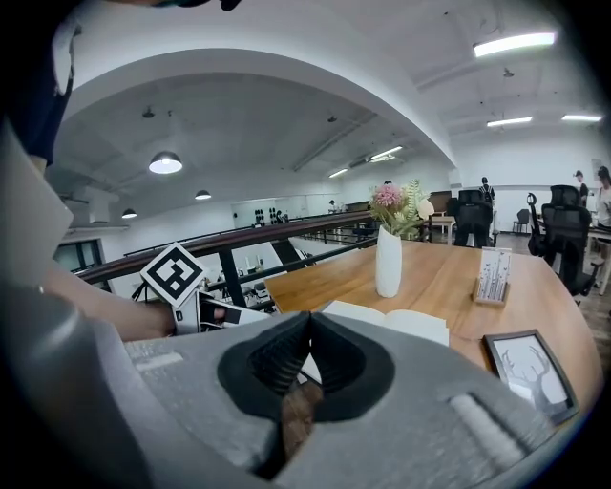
Operator: the depth at the notebook at (x=406, y=324)? Tell me briefly.
Robot: Close to 26 cm.
Operator: Of the two, pixel (x=241, y=201) and pixel (x=263, y=355), which is closest to the camera? Tell me briefly.
Robot: It looks like pixel (x=263, y=355) is nearer.
Operator: Pixel (x=265, y=134) is how far from the camera? Tell me briefly.
Robot: Looks like 306 cm.
Operator: i need the depth for pixel (x=359, y=137)
Tell me briefly.
Robot: Pixel (x=359, y=137) sits about 366 cm away.
Operator: Say how far pixel (x=265, y=134) is from the notebook at (x=406, y=324). Tell me briefly.
Robot: It comes to 422 cm.
Operator: Check whether the distance from the camera to pixel (x=309, y=136) is below 200 cm. Yes or no?
Robot: No.
